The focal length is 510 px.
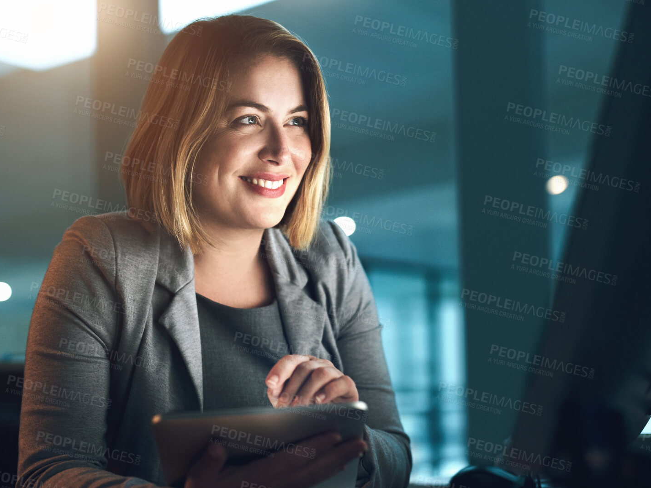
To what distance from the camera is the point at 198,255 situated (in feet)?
4.48

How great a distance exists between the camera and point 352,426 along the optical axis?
2.75 feet

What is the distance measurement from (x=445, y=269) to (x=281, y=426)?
1671 mm

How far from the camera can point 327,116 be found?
4.58 ft

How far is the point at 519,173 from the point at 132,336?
1.70m

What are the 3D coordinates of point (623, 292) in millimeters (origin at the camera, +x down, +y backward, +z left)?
(103, -1045, -629)

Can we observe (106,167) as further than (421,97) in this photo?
Yes

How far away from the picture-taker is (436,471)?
2382 mm

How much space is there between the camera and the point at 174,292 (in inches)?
47.4

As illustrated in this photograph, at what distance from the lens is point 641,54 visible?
1.09m

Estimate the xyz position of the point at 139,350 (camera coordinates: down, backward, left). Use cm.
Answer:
(24, -116, 42)

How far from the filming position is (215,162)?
1.28m

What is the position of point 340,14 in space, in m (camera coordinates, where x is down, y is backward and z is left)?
(-1.18, -2.58, -0.08)

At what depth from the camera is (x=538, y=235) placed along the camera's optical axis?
2136 mm

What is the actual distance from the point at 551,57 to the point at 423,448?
1862 millimetres

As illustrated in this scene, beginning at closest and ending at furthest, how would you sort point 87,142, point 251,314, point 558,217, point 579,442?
point 579,442 → point 251,314 → point 558,217 → point 87,142

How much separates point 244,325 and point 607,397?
844mm

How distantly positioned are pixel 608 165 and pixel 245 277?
946mm

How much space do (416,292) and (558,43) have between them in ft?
4.12

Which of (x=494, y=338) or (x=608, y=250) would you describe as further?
(x=494, y=338)

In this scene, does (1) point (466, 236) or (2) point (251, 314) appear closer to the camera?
(2) point (251, 314)

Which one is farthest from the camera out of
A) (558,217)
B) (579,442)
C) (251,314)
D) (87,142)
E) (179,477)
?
(87,142)

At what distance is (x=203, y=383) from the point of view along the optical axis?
1226 mm
